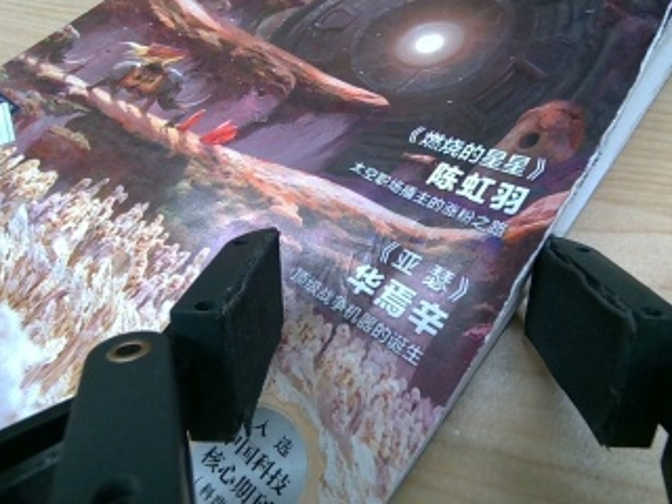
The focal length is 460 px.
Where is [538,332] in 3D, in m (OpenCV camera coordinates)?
(0.040, 0.016, 0.087)

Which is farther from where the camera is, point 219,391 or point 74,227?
point 74,227

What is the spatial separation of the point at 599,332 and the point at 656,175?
0.076 meters

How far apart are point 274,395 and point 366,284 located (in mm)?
28

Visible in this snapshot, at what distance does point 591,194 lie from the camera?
0.108m

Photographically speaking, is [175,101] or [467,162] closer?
[467,162]

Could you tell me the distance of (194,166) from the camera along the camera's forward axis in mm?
127

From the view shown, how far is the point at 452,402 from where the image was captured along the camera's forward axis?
0.087 meters

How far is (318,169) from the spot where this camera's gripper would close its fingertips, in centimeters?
3.5

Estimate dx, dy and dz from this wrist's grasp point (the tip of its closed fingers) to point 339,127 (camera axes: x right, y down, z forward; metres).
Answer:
(-0.016, -0.040, 0.013)

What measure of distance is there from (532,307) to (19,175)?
0.476 ft

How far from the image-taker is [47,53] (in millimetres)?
178

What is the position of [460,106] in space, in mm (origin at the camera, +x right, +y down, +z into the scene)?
(33, -38, 117)

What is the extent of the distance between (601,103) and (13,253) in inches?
5.83

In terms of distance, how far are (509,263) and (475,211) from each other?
0.57 inches

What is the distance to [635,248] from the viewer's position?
0.109m

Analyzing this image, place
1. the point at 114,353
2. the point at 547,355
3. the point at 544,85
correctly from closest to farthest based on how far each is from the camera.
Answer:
the point at 114,353, the point at 547,355, the point at 544,85

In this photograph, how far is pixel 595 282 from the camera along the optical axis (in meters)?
0.071

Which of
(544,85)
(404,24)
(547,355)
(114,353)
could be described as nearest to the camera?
(114,353)

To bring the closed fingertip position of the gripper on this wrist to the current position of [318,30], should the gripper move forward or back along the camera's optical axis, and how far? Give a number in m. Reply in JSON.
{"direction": "forward", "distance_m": 0.047}

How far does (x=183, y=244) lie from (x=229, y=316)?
47 millimetres

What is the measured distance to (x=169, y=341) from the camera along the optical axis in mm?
67

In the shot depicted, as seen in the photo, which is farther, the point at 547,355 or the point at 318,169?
the point at 318,169

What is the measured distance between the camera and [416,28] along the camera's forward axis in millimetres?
146

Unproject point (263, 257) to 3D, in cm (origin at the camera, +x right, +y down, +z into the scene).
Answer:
(-1.3, 0.1, 8.4)

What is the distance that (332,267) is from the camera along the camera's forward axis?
0.098 m

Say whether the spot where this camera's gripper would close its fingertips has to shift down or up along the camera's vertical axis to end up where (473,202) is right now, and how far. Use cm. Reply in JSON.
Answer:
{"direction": "up", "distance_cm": 1.7}
